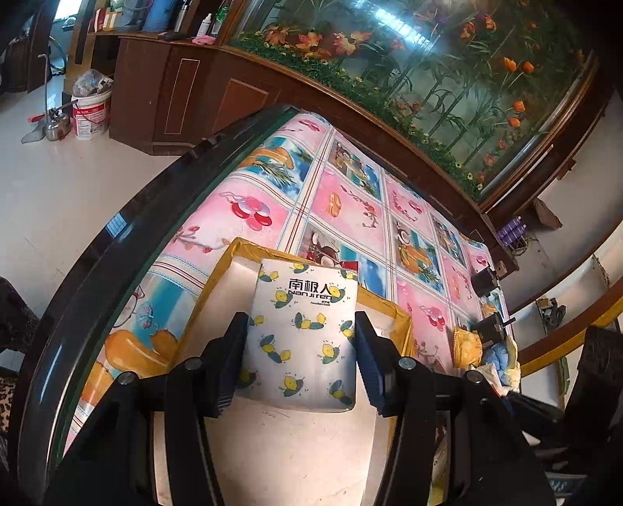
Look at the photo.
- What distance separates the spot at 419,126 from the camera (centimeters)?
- It's 103.7 cm away.
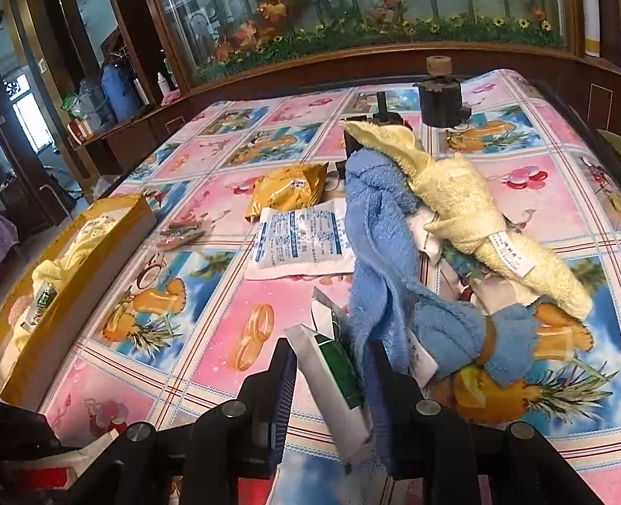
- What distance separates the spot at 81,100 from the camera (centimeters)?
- It's 136.9 cm away.
